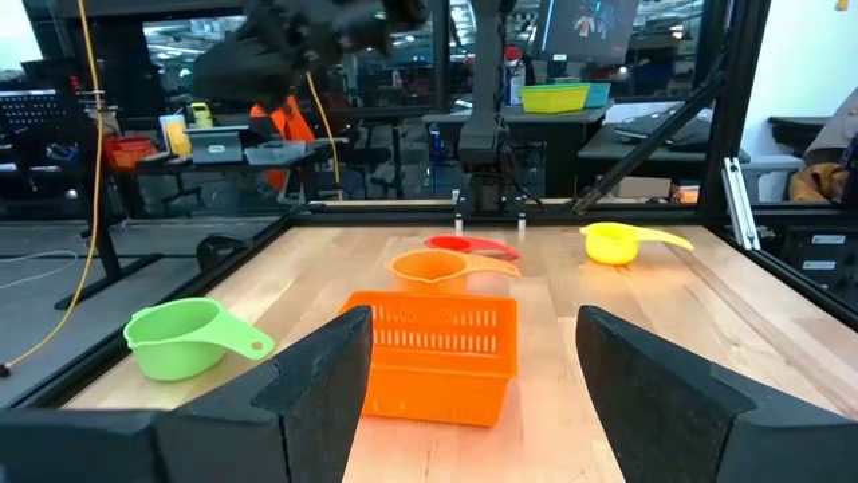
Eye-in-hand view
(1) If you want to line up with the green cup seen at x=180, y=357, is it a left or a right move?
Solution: left
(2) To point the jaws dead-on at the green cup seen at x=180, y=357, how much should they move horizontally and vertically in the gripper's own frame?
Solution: left 23.3 cm, down 16.6 cm
